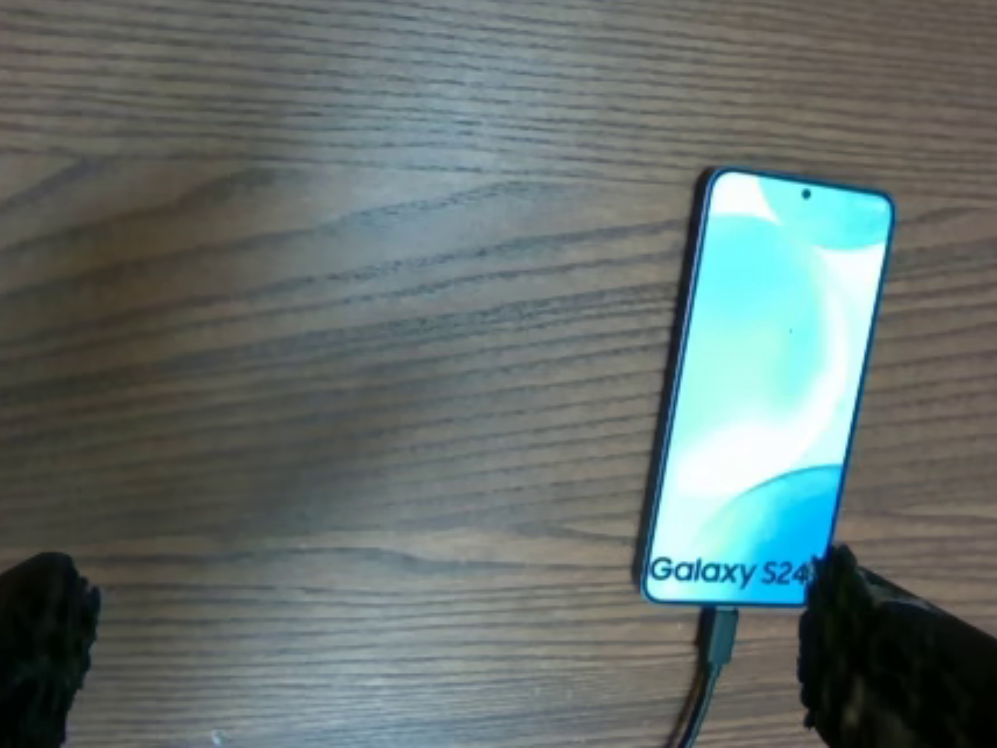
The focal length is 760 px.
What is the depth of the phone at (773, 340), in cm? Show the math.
Real size ~ 15.7 cm
Endpoints: (728, 604), (801, 179)
Size in the image = sqrt((801 - 728)**2 + (604 - 179)**2) = 431 px
Depth = focal length * real size / size in the image = 760 * 15.7 / 431 = 27.7 cm
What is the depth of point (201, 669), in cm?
25.3
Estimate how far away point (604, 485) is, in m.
0.273
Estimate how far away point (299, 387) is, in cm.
24.7
